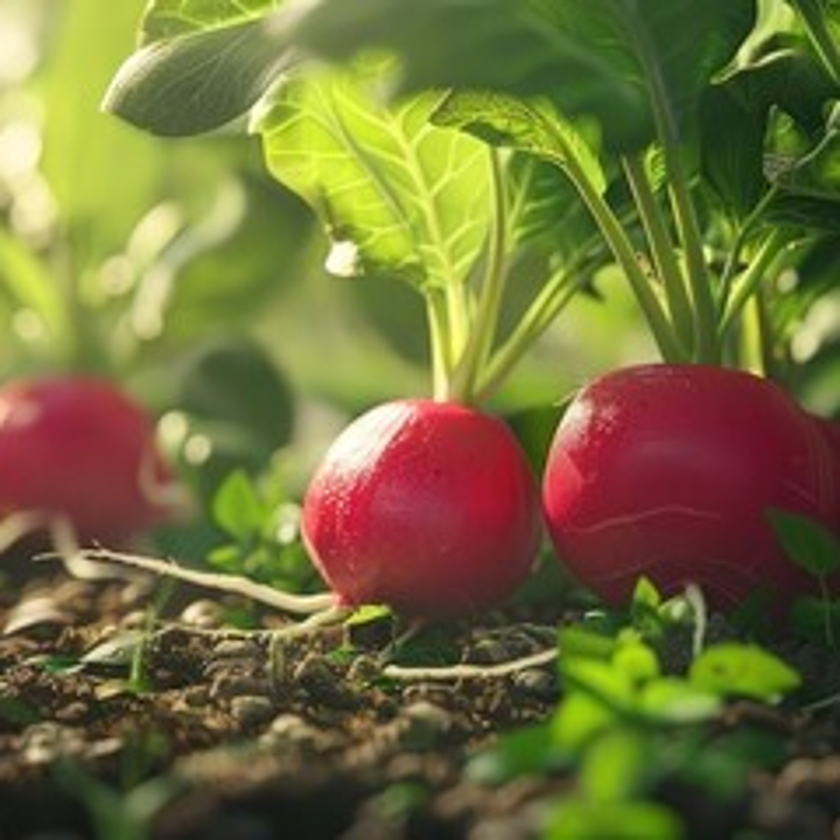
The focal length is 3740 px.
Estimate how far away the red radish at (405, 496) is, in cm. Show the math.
Edges: (302, 510), (538, 512)
Real span ≈ 3.2 cm
Span in the image = √((538 - 302)² + (512 - 510)²) = 236 px
Distance = focal length × real span / span in the image = 3740 × 3.2 / 236 = 50.7 cm
